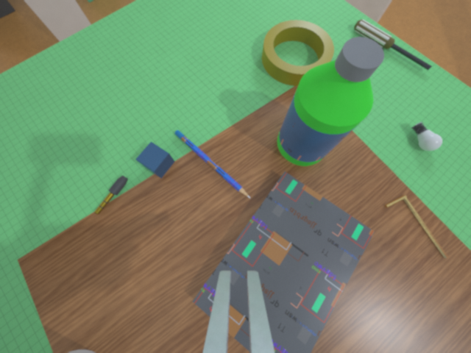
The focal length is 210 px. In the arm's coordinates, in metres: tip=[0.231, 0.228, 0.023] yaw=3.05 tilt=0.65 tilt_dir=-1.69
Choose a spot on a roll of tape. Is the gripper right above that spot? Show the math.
Roll of tape: at (298, 34)
Where the gripper would land if lowered vertically: (236, 260)
Gap right in the picture ≈ 0.097 m
Gap up in the picture ≈ 0.337 m
Picture right, in the arm's axes = (cos(yaw), sin(yaw)) = (cos(3.05), sin(3.05)) = (-0.996, 0.091)
Picture up, in the arm's axes = (-sin(yaw), cos(yaw)) = (-0.091, -0.996)
Move = gap right × picture right + gap up × picture up = 0.097 × (-0.996, 0.091) + 0.337 × (-0.091, -0.996) = (-0.127, -0.327) m
Goal = tip + move = (0.231, 0.228) + (-0.127, -0.327) = (0.104, -0.099) m
Distance to move = √((-0.127)² + (-0.327)²) = 0.351 m
Lined up (within 0.02 m)? 0.351 ≥ 0.02, so no
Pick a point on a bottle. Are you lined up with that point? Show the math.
Bottle: at (330, 103)
Where the gripper would land if lowered vertically: (236, 260)
Gap right in the picture ≈ 0.076 m
Gap up in the picture ≈ 0.132 m
Picture right, in the arm's axes = (cos(yaw), sin(yaw)) = (cos(3.05), sin(3.05)) = (-0.996, 0.091)
Picture up, in the arm's axes = (-sin(yaw), cos(yaw)) = (-0.091, -0.996)
Move = gap right × picture right + gap up × picture up = 0.076 × (-0.996, 0.091) + 0.132 × (-0.091, -0.996) = (-0.088, -0.125) m
Goal = tip + move = (0.231, 0.228) + (-0.088, -0.125) = (0.143, 0.103) m
Distance to move = √((-0.088)² + (-0.125)²) = 0.153 m
Lined up (within 0.02 m)? 0.153 ≥ 0.02, so no
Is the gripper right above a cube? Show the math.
Cube: at (155, 159)
Where the gripper would land if lowered vertically: (236, 260)
Gap right in the picture ≈ -0.099 m
Gap up in the picture ≈ 0.112 m
Picture right, in the arm's axes = (cos(yaw), sin(yaw)) = (cos(3.05), sin(3.05)) = (-0.996, 0.091)
Picture up, in the arm's axes = (-sin(yaw), cos(yaw)) = (-0.091, -0.996)
Move = gap right × picture right + gap up × picture up = -0.099 × (-0.996, 0.091) + 0.112 × (-0.091, -0.996) = (0.088, -0.121) m
Goal = tip + move = (0.231, 0.228) + (0.088, -0.121) = (0.319, 0.107) m
Distance to move = √(0.088² + (-0.121)²) = 0.150 m
Lined up (within 0.02 m)? 0.150 ≥ 0.02, so no
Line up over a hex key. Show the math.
Hex key: at (420, 221)
Where the gripper would land if lowered vertically: (236, 260)
Gap right in the picture ≈ 0.225 m
Gap up in the picture ≈ 0.045 m
Picture right, in the arm's axes = (cos(yaw), sin(yaw)) = (cos(3.05), sin(3.05)) = (-0.996, 0.091)
Picture up, in the arm's axes = (-sin(yaw), cos(yaw)) = (-0.091, -0.996)
Move = gap right × picture right + gap up × picture up = 0.225 × (-0.996, 0.091) + 0.045 × (-0.091, -0.996) = (-0.228, -0.024) m
Goal = tip + move = (0.231, 0.228) + (-0.228, -0.024) = (0.003, 0.204) m
Distance to move = √((-0.228)² + (-0.024)²) = 0.229 m
Already lined up (within 0.02 m)? 0.229 ≥ 0.02, so no
